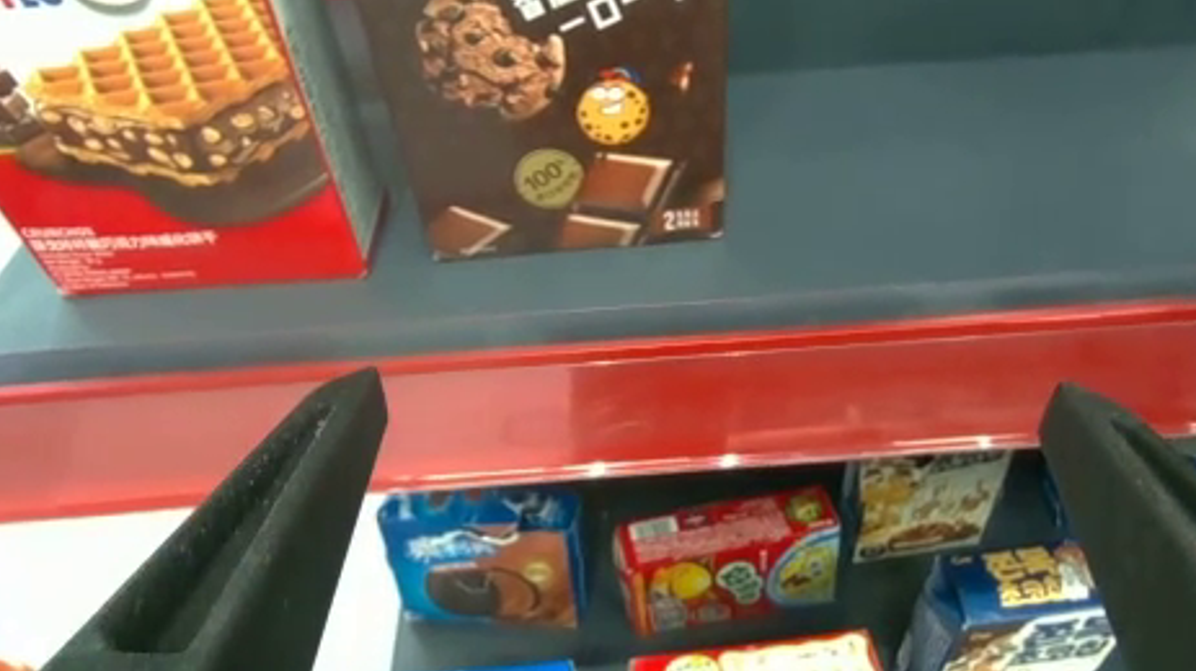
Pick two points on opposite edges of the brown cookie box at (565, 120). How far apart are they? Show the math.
True span ≈ 8.6 cm
Edges: (391, 120), (724, 120)
Span in pixels = 724 - 391 = 333 px
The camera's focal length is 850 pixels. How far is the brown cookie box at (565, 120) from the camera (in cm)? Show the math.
Distance = focal length * true span / span in pixels = 850 * 8.6 / 333 = 22.0 cm
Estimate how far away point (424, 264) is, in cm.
24.9
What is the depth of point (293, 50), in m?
0.20
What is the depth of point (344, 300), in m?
0.24
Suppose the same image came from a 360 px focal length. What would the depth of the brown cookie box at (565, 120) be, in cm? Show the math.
Distance = focal length * true span / span in pixels = 360 * 8.6 / 333 = 9.3 cm
